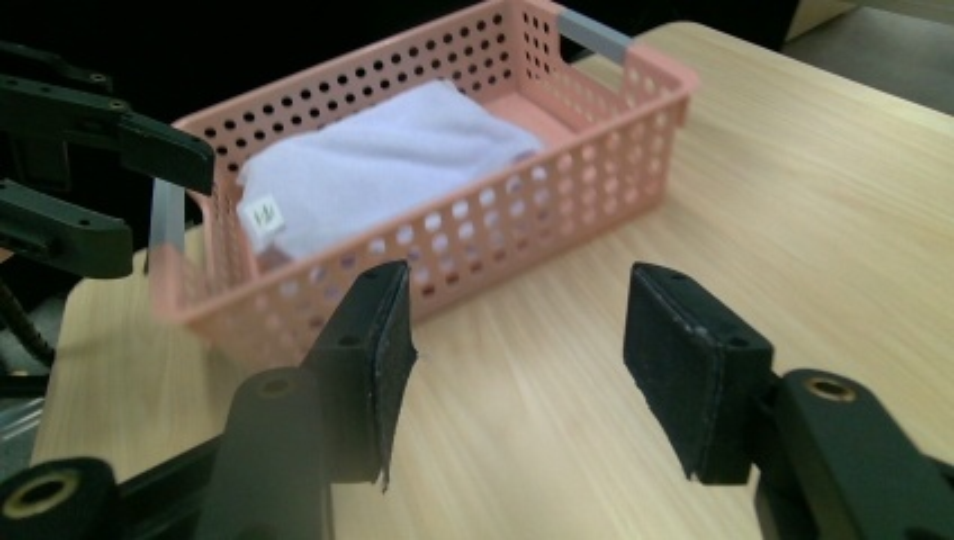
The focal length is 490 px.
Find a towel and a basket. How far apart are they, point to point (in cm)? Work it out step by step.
Towel: pixel (349, 174), depth ≈ 32.9 cm
Basket: pixel (532, 210), depth ≈ 26.9 cm
Offset across the image ≈ 12.0 cm
Depth offset = 32.9 - 26.9 = 6.0 cm
Straight-line distance = √(offset across the image² + depth offset²) = √(12.0² + 6.0²) = 13.4 cm
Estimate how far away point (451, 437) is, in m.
0.238
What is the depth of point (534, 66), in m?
0.406
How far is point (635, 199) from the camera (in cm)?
30.1
